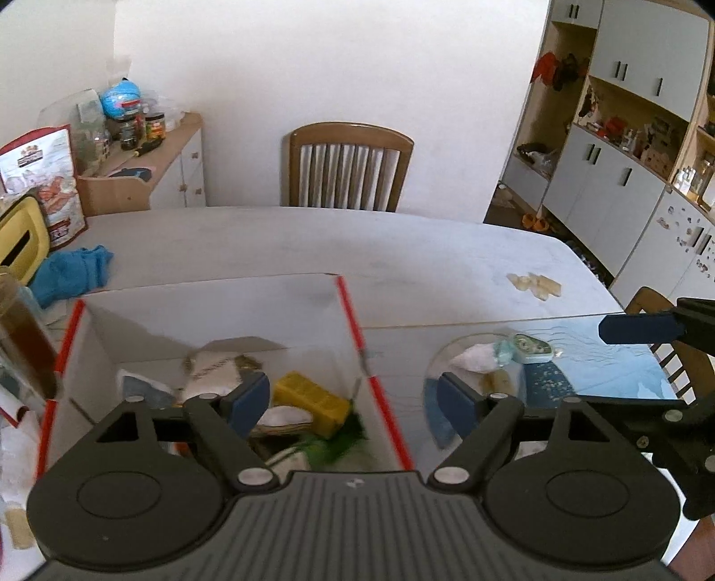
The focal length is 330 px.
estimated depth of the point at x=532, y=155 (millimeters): 2502
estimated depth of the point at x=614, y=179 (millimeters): 1676
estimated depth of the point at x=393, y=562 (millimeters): 36
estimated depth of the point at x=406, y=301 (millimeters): 483
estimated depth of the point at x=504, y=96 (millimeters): 1101
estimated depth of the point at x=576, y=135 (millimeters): 1932
